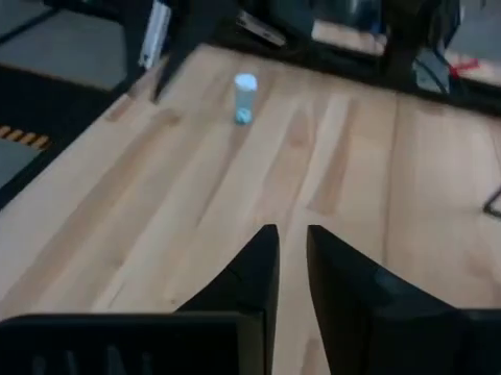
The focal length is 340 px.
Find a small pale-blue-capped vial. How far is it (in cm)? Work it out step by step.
Pixel: (244, 79)
Opposite edges: (246, 73), (246, 123)
Size in the image = 123 - 73 = 50 px
Real size ≈ 6.5 cm
Depth = focal length * real size / size in the image = 340 * 6.5 / 50 = 44.2 cm
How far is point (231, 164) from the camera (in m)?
0.41
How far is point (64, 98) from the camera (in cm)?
190.3
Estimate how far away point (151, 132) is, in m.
0.43
